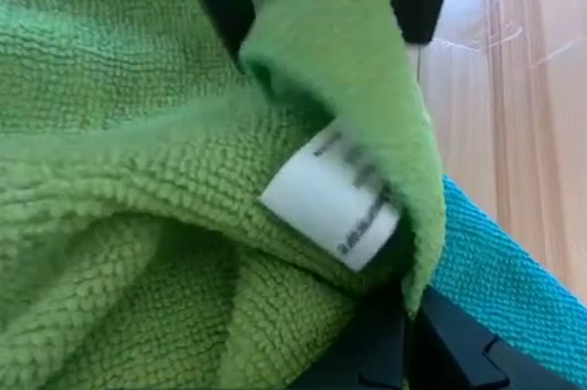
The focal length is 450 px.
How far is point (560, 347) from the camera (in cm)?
11.2
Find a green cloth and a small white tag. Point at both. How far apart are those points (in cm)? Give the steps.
Green cloth: pixel (114, 274), depth ≈ 8.7 cm
Small white tag: pixel (323, 195), depth ≈ 8.5 cm
Gap in the image plane ≈ 4.4 cm
Depth gap = 8.7 - 8.5 = 0.2 cm
Straight-line distance = √(gap in the image plane² + depth gap²) = √(4.4² + 0.2²) = 4.4 cm
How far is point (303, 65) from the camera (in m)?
0.087
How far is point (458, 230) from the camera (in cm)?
11.4
